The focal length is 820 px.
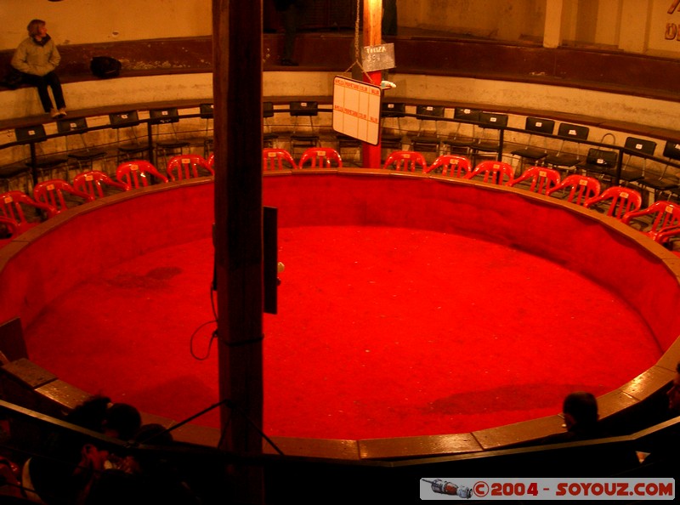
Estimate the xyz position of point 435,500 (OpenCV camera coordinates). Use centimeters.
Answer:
(44, 114, 378)

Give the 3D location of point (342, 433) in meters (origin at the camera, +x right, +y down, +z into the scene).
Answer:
(0.02, 1.30, 5.94)

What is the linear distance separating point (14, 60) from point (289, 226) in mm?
5262

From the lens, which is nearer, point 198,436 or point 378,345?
point 198,436

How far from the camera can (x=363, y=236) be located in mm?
9719

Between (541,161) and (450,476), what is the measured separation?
361 inches

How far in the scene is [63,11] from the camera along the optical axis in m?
13.8

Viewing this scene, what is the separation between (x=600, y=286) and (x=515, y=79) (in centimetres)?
654

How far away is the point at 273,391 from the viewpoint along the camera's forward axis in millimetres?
6422

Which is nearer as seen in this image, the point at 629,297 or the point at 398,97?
the point at 629,297

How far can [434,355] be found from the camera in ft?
22.9

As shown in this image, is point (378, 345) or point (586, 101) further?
point (586, 101)

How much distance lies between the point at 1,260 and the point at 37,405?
2.29 m

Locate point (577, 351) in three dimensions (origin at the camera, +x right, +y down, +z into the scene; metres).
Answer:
(2.06, 0.86, 7.12)

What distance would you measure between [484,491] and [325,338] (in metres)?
3.75

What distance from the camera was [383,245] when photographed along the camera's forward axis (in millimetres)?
9453

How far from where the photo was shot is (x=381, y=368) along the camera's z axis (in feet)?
22.3

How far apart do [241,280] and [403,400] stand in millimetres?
2591

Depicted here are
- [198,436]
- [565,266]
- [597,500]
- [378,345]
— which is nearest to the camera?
[597,500]

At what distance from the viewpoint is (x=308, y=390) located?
6438 millimetres

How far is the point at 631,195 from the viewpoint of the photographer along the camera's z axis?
8.92 m

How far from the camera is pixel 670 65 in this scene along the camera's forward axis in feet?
41.1

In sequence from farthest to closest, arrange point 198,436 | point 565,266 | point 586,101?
point 586,101, point 565,266, point 198,436
